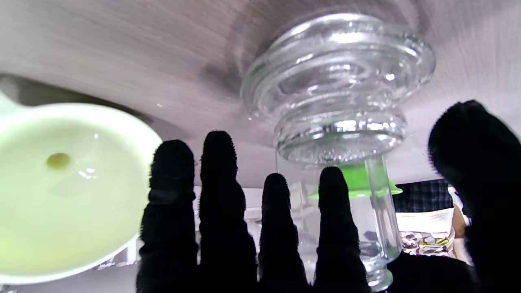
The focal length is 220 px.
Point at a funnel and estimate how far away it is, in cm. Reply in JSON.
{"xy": [61, 195], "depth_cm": 17.8}
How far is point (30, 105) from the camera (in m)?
0.143
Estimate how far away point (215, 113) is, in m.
0.174
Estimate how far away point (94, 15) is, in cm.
8.6
